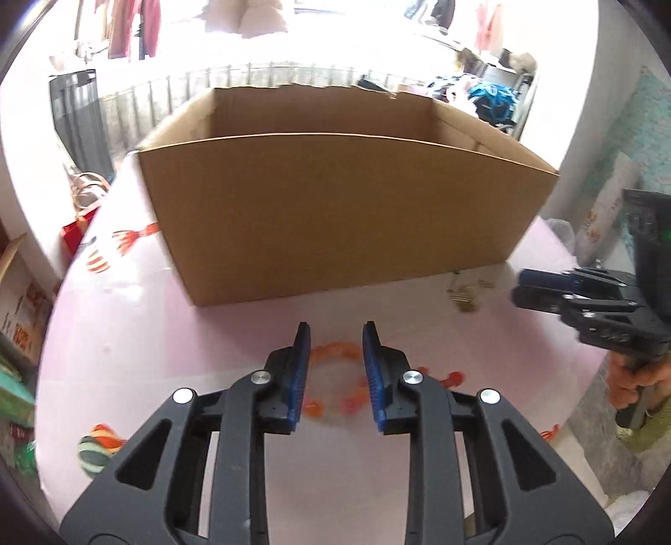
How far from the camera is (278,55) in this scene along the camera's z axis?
4.318 ft

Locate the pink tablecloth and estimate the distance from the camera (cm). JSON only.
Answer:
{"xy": [126, 336], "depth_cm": 13.4}

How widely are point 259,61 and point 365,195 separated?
1.91 meters

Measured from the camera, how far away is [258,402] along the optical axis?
0.232 ft

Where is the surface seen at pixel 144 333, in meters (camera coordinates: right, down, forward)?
(-0.136, 0.046, 0.139)

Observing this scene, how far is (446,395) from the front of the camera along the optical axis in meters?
0.07

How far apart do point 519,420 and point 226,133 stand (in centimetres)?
34.1

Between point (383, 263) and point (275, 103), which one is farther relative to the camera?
point (275, 103)

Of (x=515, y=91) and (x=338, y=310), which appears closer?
(x=338, y=310)

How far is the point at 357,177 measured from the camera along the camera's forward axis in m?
0.12

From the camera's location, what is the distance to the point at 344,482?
9.9 centimetres

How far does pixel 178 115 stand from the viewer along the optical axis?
0.13m

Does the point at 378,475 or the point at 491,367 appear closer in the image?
the point at 378,475

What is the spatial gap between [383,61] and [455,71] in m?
0.73

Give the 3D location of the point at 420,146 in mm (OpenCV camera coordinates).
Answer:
(40, -59, 111)

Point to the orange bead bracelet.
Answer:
[336,380]

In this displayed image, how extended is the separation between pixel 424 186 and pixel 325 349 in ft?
0.37

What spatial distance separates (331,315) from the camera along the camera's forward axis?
0.568ft

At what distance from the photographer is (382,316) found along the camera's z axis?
0.581 ft
